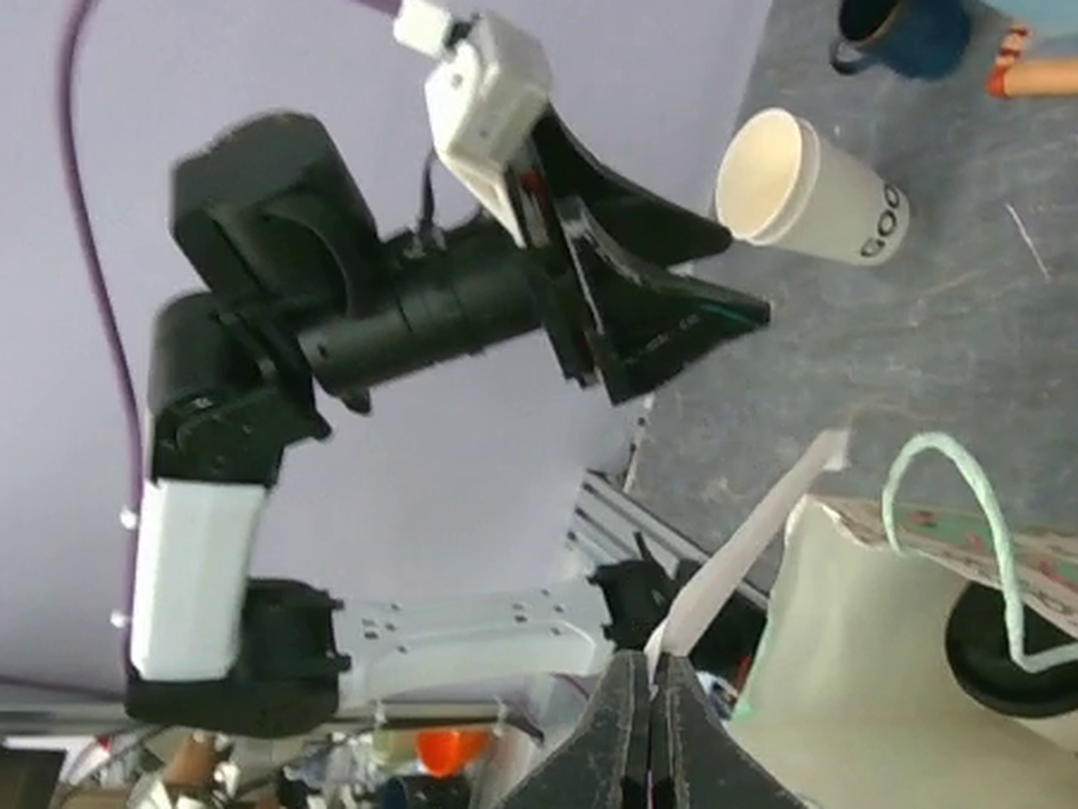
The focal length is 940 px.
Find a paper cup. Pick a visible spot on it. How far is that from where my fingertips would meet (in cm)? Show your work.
Where the fingertips would meet: pixel (653, 674), depth ≈ 14.9 cm
Paper cup: pixel (795, 194), depth ≈ 61.9 cm
Ahead = object depth − fingertip depth = 61.9 − 14.9 = 47.0 cm
Right of the fingertips ≈ 8.8 cm
Down from the fingertips ≈ -25.3 cm
Straight-line distance = √(ahead² + right² + down²) = √(47.0² + 8.8² + (-25.3)²) = 54.1 cm
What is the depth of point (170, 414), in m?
0.401
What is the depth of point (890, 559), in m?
0.425
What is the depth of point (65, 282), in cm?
72.1
